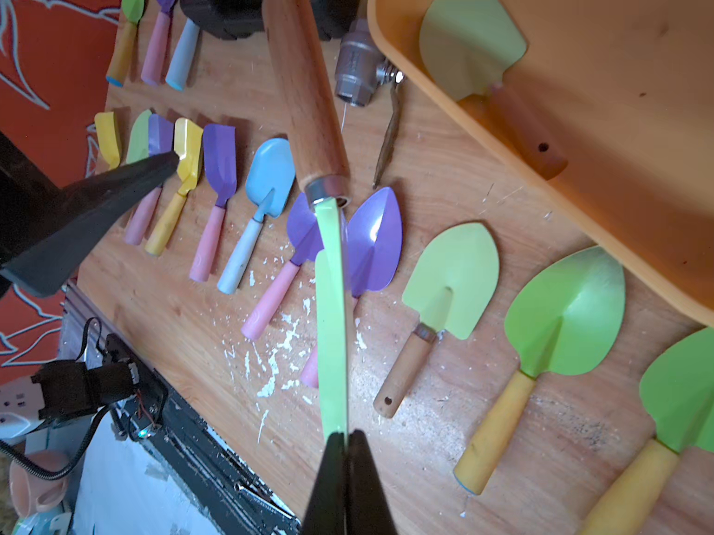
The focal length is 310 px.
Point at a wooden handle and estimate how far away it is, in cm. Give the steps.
Position in the image: (491, 440)
Edge pixels: (464, 486), (527, 376)
Apparent span = √((527 - 464)² + (486 - 376)²) = 127 px
Actual span ≈ 9.9 cm
Distance = focal length × actual span / apparent span = 310 × 9.9 / 127 = 24.2 cm
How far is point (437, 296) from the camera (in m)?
0.30
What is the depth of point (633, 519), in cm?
21.6
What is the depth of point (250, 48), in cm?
42.0
